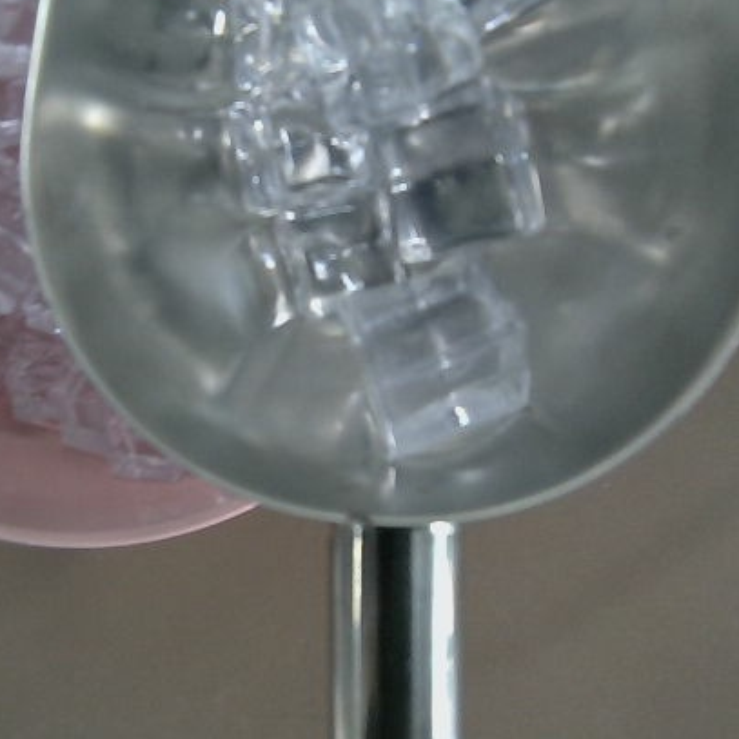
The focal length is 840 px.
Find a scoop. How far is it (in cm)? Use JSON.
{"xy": [643, 75], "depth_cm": 12.6}
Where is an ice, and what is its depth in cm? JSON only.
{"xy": [438, 338], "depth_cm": 13.1}
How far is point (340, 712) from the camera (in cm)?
11.2
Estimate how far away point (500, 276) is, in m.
0.14
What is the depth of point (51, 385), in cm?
24.6
